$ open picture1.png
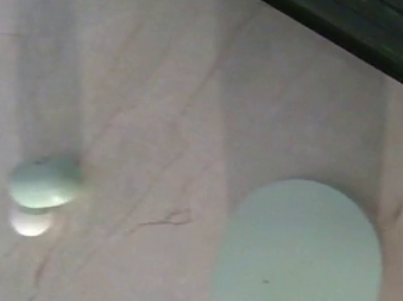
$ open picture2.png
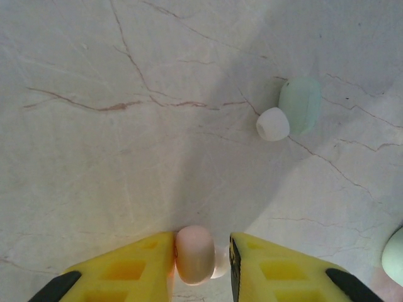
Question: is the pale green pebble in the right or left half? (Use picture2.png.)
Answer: Right

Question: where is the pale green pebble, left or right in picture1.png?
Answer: Left

